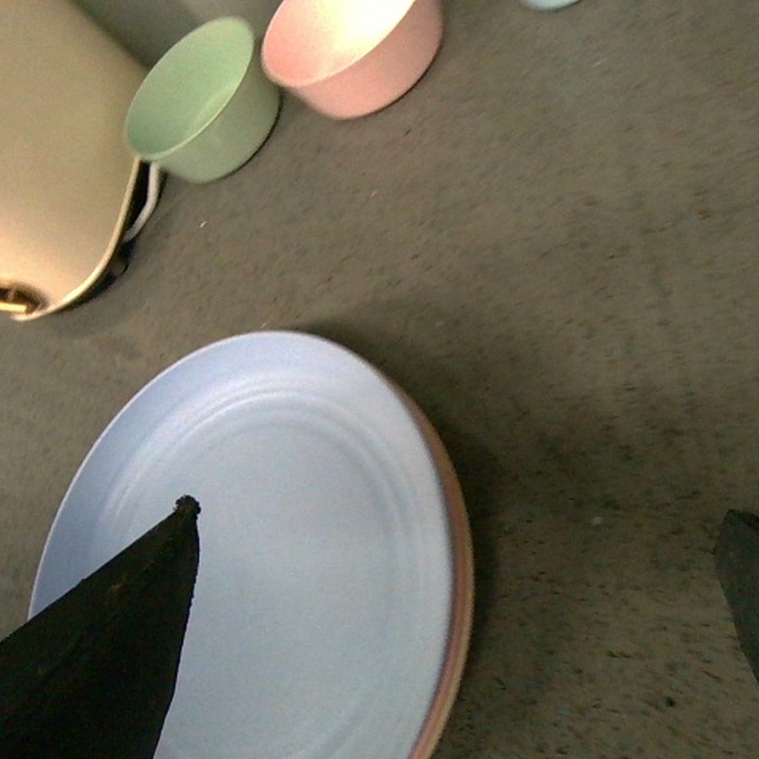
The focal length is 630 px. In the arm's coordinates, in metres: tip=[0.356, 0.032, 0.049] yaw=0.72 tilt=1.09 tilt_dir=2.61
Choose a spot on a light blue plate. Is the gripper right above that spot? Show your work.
Light blue plate: pixel (274, 539)
Going straight down, the gripper lands at: (637, 626)
Gap right in the picture ≈ -0.145 m
Gap up in the picture ≈ 0.039 m
Picture right, in the arm's axes = (cos(yaw), sin(yaw)) = (cos(0.72), sin(0.72)) = (0.752, 0.659)
Picture up, in the arm's axes = (-sin(yaw), cos(yaw)) = (-0.659, 0.752)
Move = gap right × picture right + gap up × picture up = -0.145 × (0.752, 0.659) + 0.039 × (-0.659, 0.752) = (-0.135, -0.066) m
Goal = tip + move = (0.356, 0.032) + (-0.135, -0.066) = (0.221, -0.034) m
Distance to move = √((-0.135)² + (-0.066)²) = 0.150 m
Lined up (within 0.02 m)? 0.150 ≥ 0.02, so no
